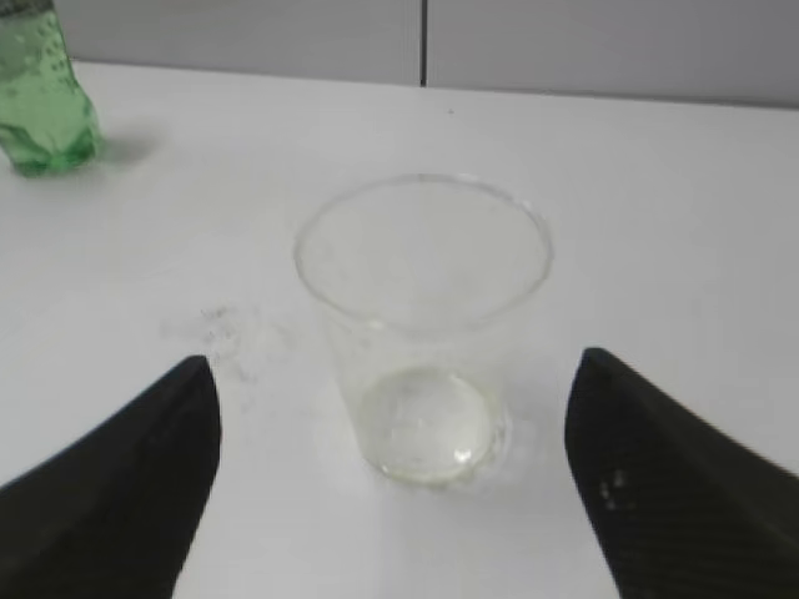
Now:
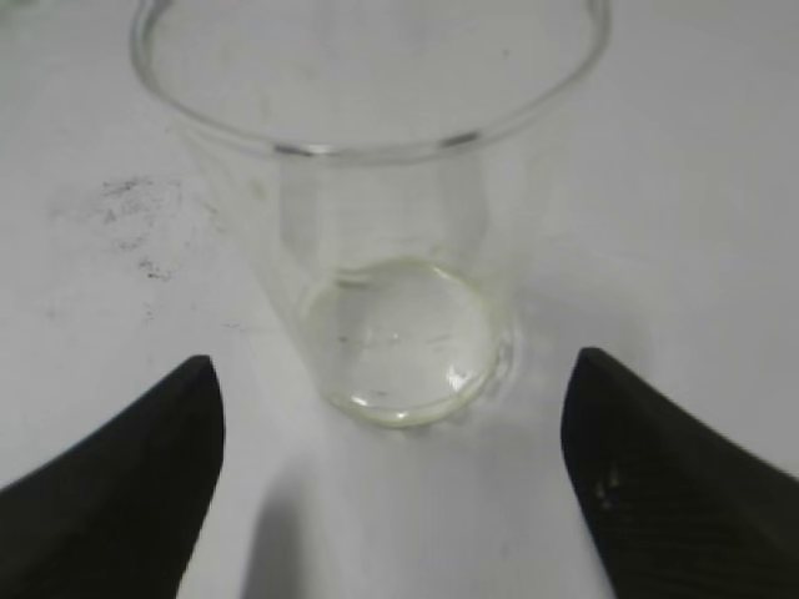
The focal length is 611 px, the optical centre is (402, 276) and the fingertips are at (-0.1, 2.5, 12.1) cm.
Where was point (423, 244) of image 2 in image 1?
[444, 361]
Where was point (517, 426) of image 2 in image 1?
[508, 484]
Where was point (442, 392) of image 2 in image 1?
[456, 461]
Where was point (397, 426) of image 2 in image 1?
[425, 483]
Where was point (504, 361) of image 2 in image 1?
[499, 440]
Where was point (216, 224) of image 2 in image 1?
[286, 340]
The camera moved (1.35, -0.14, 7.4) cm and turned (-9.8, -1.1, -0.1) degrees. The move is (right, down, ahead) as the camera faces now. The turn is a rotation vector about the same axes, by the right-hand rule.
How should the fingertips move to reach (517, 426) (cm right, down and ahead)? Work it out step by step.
In image 1: (508, 484)
Lens distortion: small
With the camera's turn undone = (508, 484) rotated by (9.8, 1.1, 0.1) degrees = (515, 373)
Disparity in y = 373 - 426 = -53 px
Pixels from centre = 373 - 276 = 97 px
Depth = (focal length * move down - pixels from centre * move ahead) / disparity = (611 * (-0.14) - 97 * 7.4) / (-53) = (-85.54 - 717.8) / (-53) = -803.34 / (-53) = 15.2 cm
Right of the camera = (x - centre x) * depth / focal length = (517 - 402) * 15.2 / 611 = 2.9 cm
Down from the camera = (y - centre y) * depth / focal length = (426 - 276) * 15.2 / 611 = 3.7 cm
From the fingertips = (right, down, depth) - fingertips = (2.9, 3.7, 15.2) - (-0.1, 2.5, 12.1) = (3.0, 1.2, 3.1) cm
If I closed now, would that point be between the fingertips? no
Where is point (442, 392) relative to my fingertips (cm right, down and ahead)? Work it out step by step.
In image 1: (456, 461)
Lens distortion: small
With the camera's turn undone = (456, 461) rotated by (9.8, 1.1, 0.1) degrees = (466, 352)
Disparity in y = 352 - 392 = -40 px
Pixels from centre = 352 - 276 = 76 px
Depth = (focal length * move down - pixels from centre * move ahead) / disparity = (611 * (-0.14) - 76 * 7.4) / (-40) = (-85.54 - 562.4) / (-40) = -647.94 / (-40) = 16.2 cm
Right of the camera = (x - centre x) * depth / focal length = (442 - 402) * 16.2 / 611 = 1.1 cm
Down from the camera = (y - centre y) * depth / focal length = (392 - 276) * 16.2 / 611 = 3.1 cm
From the fingertips = (right, down, depth) - fingertips = (1.1, 3.1, 16.2) - (-0.1, 2.5, 12.1) = (1.2, 0.6, 4.1) cm
If I closed now, would that point be between the fingertips? no
